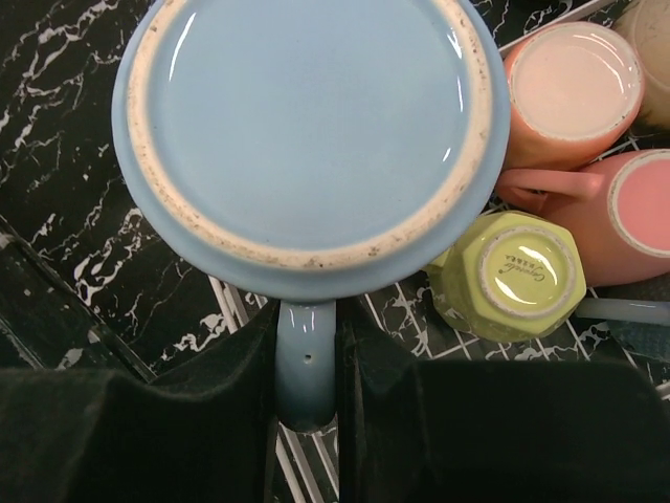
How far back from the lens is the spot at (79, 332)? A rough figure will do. About 42cm.
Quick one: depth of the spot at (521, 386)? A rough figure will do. About 3cm.
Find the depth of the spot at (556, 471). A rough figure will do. About 3cm.
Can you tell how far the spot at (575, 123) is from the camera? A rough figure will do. About 23cm.
